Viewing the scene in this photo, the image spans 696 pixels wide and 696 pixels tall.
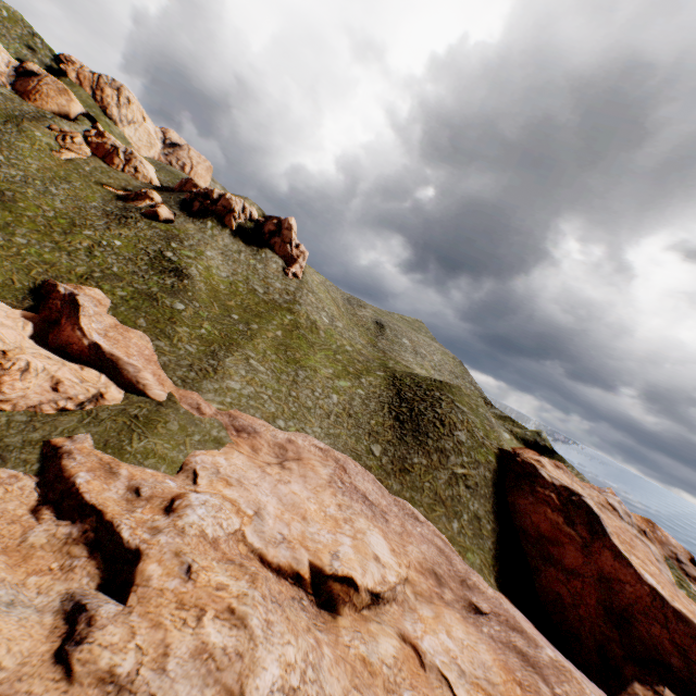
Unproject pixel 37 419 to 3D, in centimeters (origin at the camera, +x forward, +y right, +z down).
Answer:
(2191, -1954, 448)

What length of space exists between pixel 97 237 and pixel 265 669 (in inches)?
1949

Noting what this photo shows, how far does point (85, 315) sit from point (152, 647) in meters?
26.4

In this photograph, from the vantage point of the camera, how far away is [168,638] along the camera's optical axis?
11484 mm

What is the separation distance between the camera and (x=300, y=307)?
54562 millimetres

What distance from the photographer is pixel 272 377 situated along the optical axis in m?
36.6

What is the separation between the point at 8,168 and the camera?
1852 inches

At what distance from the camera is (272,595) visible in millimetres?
14766

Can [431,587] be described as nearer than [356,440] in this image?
Yes

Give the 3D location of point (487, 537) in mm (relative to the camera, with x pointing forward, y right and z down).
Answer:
(32250, 12950, 17586)

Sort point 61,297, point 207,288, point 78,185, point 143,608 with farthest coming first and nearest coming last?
point 78,185
point 207,288
point 61,297
point 143,608

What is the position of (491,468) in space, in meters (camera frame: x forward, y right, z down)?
(38.50, 15.82, 13.29)

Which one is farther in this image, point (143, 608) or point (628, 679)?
point (628, 679)

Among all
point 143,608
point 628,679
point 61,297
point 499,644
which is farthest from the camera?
point 61,297

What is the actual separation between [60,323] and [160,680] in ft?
94.6

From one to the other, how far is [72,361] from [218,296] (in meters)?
21.6

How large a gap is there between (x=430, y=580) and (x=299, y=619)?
415 inches

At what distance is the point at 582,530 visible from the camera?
3175 cm

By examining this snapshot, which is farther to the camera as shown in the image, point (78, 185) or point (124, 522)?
point (78, 185)

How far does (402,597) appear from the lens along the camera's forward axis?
20.6m

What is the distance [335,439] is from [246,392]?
9.69 metres

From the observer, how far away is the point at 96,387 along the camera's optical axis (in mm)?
25000

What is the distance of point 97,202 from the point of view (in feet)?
170
